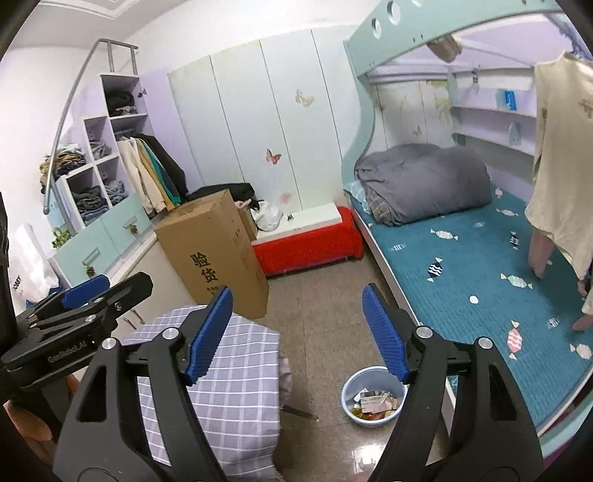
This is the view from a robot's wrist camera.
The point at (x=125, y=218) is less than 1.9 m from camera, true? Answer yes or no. yes
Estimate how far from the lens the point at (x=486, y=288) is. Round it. Roughly 0.7 m from the viewpoint.
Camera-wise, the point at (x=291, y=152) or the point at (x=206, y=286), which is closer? The point at (x=206, y=286), by the look of it.
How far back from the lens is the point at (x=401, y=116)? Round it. 1.6 m.
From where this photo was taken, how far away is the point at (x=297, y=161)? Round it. The camera is 1.7 m from the point at (x=297, y=161).
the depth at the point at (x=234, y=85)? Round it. Maybe 1.4 m.
